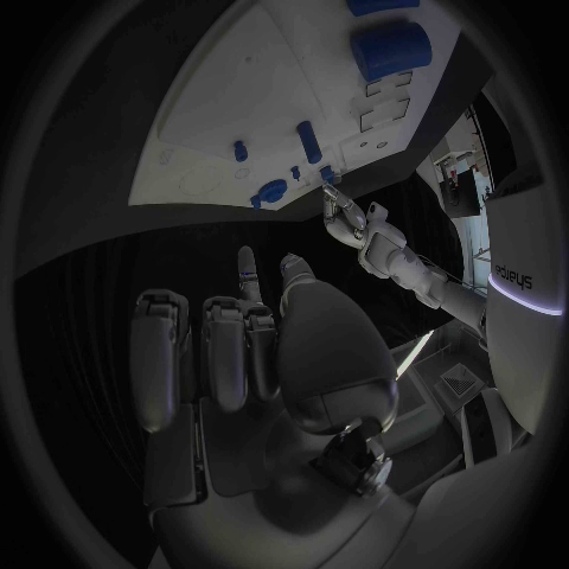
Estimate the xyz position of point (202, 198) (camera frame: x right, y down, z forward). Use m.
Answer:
(-0.133, -0.116, 0.233)

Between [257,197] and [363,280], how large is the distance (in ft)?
3.22

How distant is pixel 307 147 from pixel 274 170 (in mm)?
119

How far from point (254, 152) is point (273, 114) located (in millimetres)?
53

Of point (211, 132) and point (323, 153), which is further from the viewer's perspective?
point (323, 153)

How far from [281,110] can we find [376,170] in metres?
0.42

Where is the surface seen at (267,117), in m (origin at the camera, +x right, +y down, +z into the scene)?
(-0.013, -0.124, 0.116)

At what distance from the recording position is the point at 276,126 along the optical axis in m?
0.13

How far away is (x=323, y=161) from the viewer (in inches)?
9.98

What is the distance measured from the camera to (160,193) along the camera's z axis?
0.532 feet

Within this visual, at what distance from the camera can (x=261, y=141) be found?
0.15m

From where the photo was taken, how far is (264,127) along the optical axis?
127 millimetres

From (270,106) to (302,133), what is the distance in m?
0.05

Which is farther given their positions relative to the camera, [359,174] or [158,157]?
[359,174]

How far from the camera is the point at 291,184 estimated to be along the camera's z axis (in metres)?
0.33

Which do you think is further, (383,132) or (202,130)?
(383,132)

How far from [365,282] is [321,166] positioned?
3.149 ft

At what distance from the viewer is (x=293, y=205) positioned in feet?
1.72

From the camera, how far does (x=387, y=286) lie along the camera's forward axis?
104.4 centimetres

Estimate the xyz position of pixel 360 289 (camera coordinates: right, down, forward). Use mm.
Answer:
(574, 32, 1058)

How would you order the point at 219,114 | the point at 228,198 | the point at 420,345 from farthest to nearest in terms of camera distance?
the point at 420,345, the point at 228,198, the point at 219,114

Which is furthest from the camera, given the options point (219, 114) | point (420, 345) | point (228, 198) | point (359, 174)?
point (420, 345)

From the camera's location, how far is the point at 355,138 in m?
0.20
